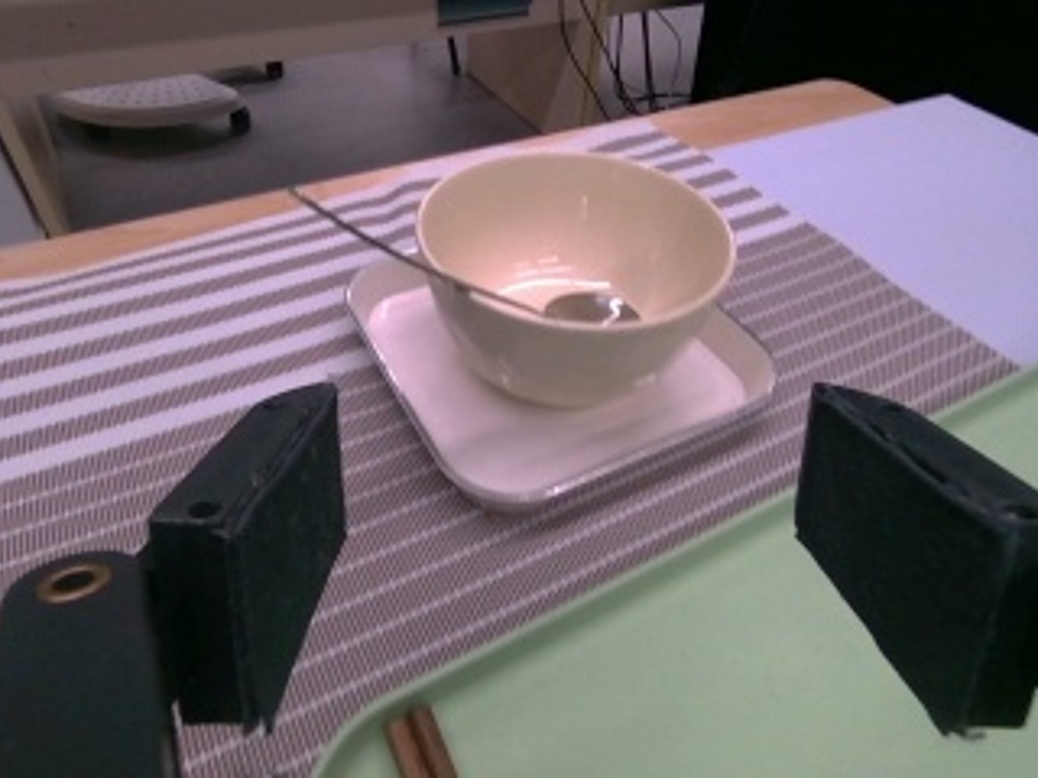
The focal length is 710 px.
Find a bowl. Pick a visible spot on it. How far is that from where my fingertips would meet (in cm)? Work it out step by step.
Where the fingertips would meet: at (557, 435), depth ≈ 11.4 cm
Bowl: at (546, 222), depth ≈ 31.4 cm
Ahead = object depth - fingertip depth = 31.4 - 11.4 = 20.0 cm
Right of the fingertips ≈ 1.2 cm
Down from the fingertips ≈ -8.2 cm
Total distance = √(ahead² + right² + down²) = √(20.0² + 1.2² + (-8.2)²) = 21.6 cm
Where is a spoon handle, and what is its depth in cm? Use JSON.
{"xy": [426, 267], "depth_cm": 24.7}
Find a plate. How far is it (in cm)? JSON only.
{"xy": [517, 452], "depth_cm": 27.1}
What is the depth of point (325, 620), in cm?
22.1
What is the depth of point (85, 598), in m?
0.063
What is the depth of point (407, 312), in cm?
32.8
